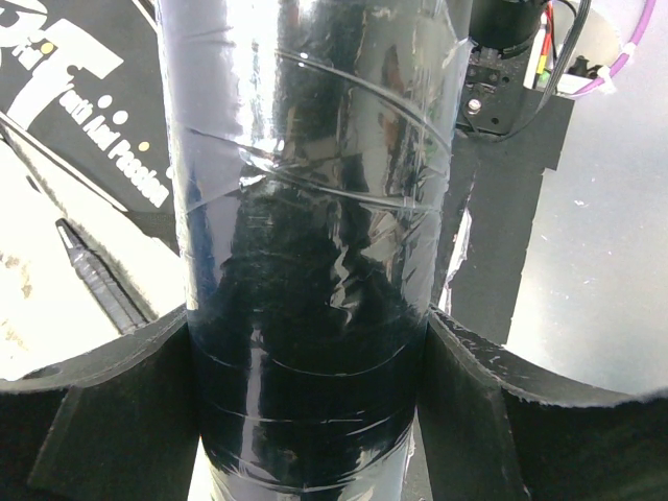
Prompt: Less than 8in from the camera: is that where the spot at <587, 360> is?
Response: No

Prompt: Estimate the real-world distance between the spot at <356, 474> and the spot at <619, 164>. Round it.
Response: About 13in

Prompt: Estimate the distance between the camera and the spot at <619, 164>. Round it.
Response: About 13in

